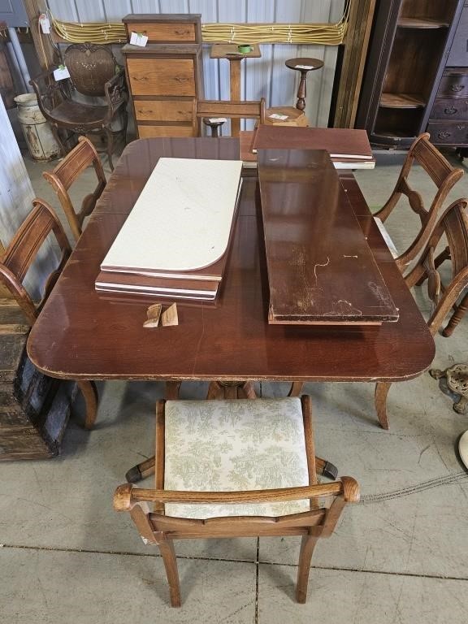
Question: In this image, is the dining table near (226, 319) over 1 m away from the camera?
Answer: Yes.

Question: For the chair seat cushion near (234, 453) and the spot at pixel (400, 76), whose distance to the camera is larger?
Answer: The spot at pixel (400, 76).

